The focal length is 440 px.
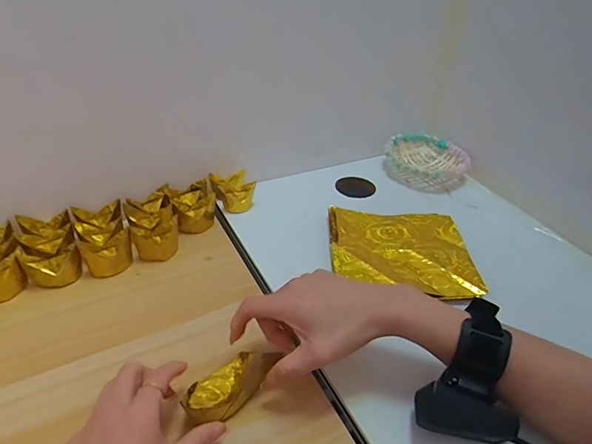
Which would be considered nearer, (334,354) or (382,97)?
(334,354)

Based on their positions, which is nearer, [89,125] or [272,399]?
[272,399]

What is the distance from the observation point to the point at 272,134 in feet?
2.852

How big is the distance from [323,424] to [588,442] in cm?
19.2

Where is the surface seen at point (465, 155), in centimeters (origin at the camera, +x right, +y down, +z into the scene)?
(25.9, -10.1, 66.5)

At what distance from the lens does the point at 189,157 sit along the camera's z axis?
24.52 inches

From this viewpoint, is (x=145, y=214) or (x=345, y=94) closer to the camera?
(x=145, y=214)

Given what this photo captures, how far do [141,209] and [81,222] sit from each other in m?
0.070

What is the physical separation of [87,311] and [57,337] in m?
0.037

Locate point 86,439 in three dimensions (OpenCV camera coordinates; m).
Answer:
(-0.137, 0.142, 0.284)

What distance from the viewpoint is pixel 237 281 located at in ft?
1.590

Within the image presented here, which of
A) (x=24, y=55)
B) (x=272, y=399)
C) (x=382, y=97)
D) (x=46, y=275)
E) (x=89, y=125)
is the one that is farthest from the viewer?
(x=382, y=97)

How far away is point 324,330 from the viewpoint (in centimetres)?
33.5

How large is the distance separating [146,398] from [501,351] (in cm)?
25.6

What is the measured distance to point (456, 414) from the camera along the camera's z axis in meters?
0.328

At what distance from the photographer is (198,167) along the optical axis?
0.626 meters

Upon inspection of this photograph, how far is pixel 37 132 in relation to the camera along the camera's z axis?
0.559m

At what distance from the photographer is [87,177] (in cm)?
60.0

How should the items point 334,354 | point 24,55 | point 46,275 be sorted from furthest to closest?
point 24,55 > point 46,275 > point 334,354

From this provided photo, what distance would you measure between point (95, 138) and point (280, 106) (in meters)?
0.357

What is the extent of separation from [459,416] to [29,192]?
0.565 meters

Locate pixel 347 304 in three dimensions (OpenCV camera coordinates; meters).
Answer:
(0.041, 0.066, 0.349)

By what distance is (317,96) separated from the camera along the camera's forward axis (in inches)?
30.71
